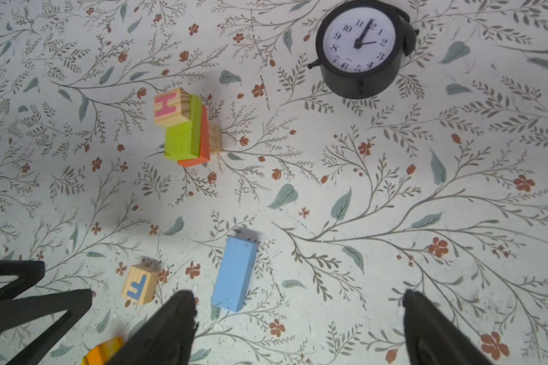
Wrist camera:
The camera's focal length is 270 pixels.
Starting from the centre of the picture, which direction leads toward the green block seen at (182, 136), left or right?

Left

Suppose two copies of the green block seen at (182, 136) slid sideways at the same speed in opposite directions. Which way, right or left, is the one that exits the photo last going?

Right

